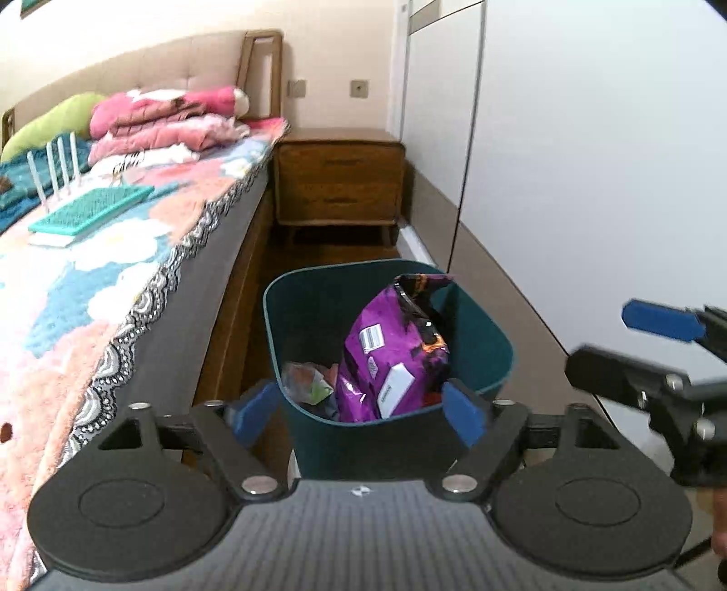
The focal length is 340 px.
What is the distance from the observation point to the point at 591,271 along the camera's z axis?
0.379 meters

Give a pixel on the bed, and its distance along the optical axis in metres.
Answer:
(136, 253), 0.364 metres

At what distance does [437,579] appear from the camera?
0.035m

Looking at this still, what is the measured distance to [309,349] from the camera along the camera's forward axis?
1.459 feet

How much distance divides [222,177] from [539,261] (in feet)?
2.090

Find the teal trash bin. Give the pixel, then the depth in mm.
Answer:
(481, 345), 346 mm

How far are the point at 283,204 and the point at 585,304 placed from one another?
1103 mm

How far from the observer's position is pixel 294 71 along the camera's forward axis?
1235mm

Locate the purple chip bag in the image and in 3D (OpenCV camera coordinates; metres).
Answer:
(391,359), at (0.024, 0.046, 0.265)

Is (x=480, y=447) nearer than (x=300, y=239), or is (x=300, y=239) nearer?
(x=480, y=447)

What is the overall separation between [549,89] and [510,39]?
0.565ft

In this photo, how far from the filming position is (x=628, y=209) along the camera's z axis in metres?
0.299

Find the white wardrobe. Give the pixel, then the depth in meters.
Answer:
[590,158], 0.352 meters

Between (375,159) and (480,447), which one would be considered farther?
(375,159)

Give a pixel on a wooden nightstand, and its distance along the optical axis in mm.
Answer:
(340,178), 1204 mm

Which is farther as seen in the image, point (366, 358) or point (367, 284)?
point (367, 284)

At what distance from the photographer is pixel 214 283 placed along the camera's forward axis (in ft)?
1.803

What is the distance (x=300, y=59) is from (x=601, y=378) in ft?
5.225

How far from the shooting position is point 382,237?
139.7cm

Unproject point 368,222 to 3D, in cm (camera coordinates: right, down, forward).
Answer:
(3.3, -30.8, 131.2)

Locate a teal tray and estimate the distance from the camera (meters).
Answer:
(90,211), 0.439 meters

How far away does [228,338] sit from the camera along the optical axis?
0.552 meters

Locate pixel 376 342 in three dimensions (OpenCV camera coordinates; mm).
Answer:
(14, 35, 288)
